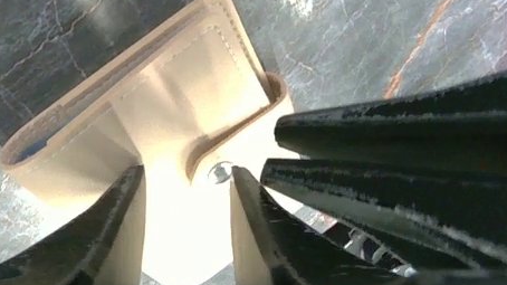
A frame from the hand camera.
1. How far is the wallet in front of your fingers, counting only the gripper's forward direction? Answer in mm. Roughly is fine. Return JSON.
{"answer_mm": 11}
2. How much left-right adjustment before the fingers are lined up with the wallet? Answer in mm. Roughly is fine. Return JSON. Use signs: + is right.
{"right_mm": -3}
